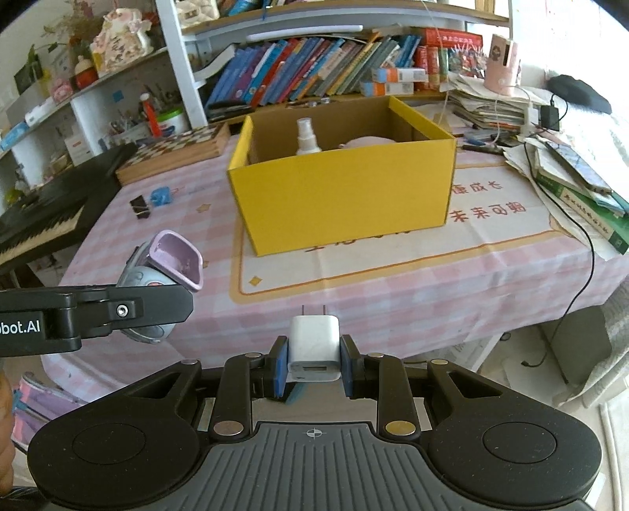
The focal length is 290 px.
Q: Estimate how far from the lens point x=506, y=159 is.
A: Its depth is about 46.1 cm.
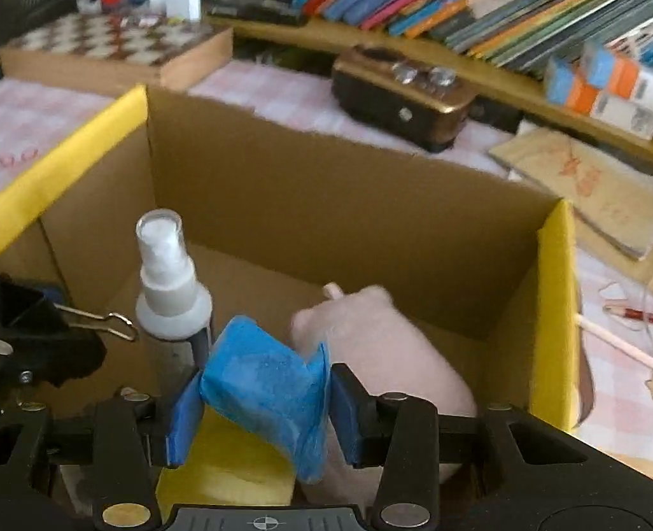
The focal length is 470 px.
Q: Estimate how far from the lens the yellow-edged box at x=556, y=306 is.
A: Its depth is about 17.2 cm.
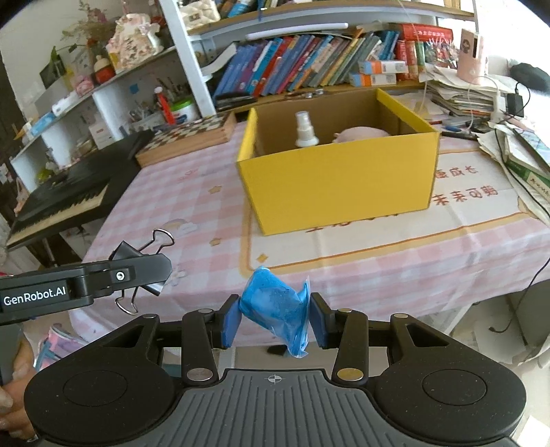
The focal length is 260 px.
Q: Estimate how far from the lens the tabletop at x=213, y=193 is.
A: Its depth is about 46.1 cm.
